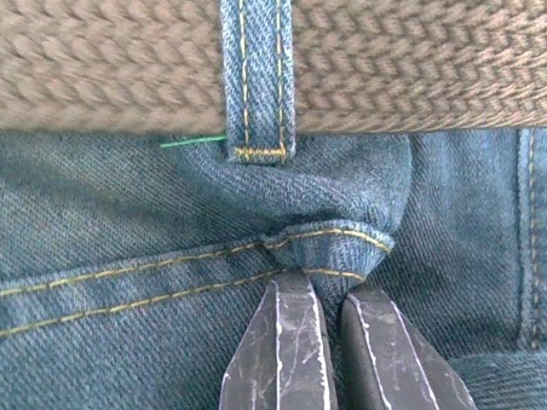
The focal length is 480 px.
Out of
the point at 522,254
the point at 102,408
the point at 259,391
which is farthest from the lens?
the point at 522,254

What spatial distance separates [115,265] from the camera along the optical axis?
3.65 inches

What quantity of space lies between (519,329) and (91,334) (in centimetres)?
9.3

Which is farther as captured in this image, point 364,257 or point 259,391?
point 364,257

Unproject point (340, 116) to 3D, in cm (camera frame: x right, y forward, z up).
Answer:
(1.2, 8.9, 1.6)

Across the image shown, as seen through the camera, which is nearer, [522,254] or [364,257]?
[364,257]

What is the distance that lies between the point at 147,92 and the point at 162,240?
30 mm

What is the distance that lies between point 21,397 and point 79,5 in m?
0.065

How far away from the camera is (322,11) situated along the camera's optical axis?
8.3 centimetres

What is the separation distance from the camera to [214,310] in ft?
0.311

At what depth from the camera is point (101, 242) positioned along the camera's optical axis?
0.094 m

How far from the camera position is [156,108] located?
8.4cm

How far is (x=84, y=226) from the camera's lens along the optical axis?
3.69 inches

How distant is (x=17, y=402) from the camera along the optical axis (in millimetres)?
79

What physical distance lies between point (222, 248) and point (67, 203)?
3.1cm

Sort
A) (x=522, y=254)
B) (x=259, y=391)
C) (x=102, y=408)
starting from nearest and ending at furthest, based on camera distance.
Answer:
(x=259, y=391)
(x=102, y=408)
(x=522, y=254)

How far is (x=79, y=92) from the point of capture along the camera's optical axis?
0.266 feet

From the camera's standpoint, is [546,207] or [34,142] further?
[546,207]

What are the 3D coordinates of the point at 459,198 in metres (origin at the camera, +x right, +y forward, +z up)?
(0.047, 0.118, 0.001)

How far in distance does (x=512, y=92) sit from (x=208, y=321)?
0.076 meters

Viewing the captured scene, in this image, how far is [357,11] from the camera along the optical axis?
0.277 ft

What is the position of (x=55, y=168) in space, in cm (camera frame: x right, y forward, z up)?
(-4.2, 9.3, 0.7)
